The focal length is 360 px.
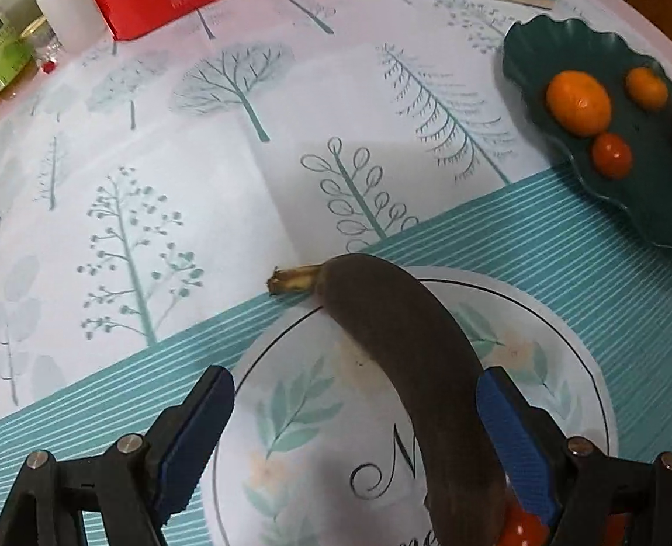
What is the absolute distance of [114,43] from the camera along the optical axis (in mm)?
278

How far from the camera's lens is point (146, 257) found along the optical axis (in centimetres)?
17.7

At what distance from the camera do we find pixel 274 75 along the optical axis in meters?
0.221

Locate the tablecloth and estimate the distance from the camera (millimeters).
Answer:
(294, 465), 137 millimeters

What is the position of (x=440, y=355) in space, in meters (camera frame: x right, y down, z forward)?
(0.037, 0.030, 0.123)

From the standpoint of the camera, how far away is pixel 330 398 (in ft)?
0.481

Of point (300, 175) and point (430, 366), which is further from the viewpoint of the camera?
point (300, 175)

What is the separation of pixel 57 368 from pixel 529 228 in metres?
0.275

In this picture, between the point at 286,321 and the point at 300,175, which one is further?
the point at 300,175

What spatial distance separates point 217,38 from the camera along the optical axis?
0.816ft

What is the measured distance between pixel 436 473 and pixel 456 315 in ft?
0.234

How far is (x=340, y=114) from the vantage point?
202mm

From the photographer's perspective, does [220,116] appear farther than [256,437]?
Yes

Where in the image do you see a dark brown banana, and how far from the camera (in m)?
(411, 395), 0.123 m

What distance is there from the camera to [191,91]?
223 mm

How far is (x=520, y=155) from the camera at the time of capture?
0.606 ft

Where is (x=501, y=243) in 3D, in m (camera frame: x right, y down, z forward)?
(0.083, -0.015, 0.166)

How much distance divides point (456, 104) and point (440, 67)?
41 mm

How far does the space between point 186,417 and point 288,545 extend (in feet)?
0.307
